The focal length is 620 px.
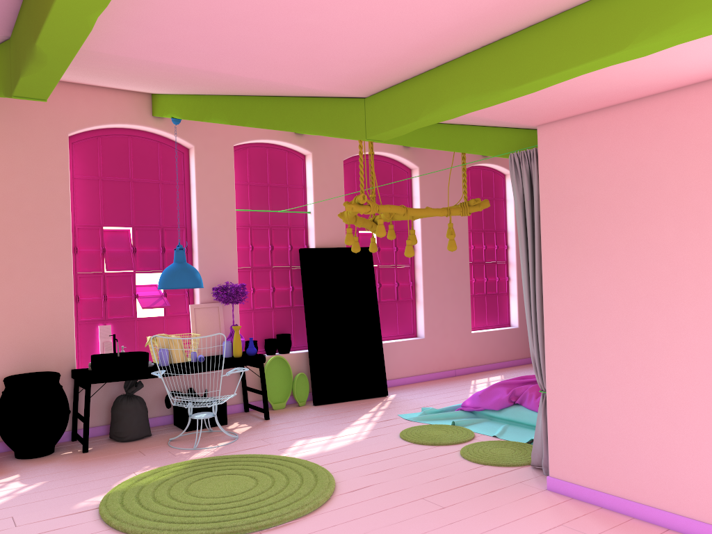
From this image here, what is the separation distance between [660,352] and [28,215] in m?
6.42

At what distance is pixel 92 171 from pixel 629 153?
6.02m

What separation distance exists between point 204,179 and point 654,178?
18.4 feet

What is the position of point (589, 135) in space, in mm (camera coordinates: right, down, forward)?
(1733, -1027, 4581)

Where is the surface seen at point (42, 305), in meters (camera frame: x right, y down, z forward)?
(-3.52, 0.35, 6.93)

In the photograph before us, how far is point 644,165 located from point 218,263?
18.0ft

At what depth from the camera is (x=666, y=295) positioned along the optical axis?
4136mm

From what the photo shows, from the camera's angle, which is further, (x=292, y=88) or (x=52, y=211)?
(x=52, y=211)

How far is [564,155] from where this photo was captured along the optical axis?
476 centimetres

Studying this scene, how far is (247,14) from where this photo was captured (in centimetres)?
269

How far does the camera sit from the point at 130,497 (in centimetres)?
496

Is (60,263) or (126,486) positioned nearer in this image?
(126,486)

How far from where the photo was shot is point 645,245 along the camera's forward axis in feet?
13.9

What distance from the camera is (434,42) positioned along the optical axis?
10.1ft

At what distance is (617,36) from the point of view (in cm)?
256

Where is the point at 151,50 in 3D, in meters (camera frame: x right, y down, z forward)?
(-1.01, -1.11, 3.06)

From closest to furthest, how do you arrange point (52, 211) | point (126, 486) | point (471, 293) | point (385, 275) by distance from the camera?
point (126, 486) → point (52, 211) → point (385, 275) → point (471, 293)

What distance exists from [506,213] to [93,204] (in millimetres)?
7355

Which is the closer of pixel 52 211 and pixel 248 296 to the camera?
pixel 52 211

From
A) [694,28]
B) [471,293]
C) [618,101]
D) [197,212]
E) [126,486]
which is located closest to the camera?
[694,28]

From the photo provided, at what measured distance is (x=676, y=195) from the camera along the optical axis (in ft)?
13.3

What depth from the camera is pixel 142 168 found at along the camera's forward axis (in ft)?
25.6

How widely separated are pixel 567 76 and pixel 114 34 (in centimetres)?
210
